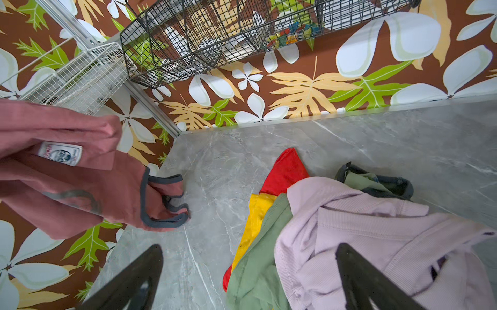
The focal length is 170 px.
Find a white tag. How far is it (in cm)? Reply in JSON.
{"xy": [63, 153], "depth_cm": 25.4}
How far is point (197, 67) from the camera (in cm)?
39.3
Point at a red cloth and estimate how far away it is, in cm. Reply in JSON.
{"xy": [289, 171], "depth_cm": 44.1}
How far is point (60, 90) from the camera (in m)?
0.519
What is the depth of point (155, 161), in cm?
80.9
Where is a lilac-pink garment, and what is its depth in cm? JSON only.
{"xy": [402, 239], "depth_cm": 20.2}
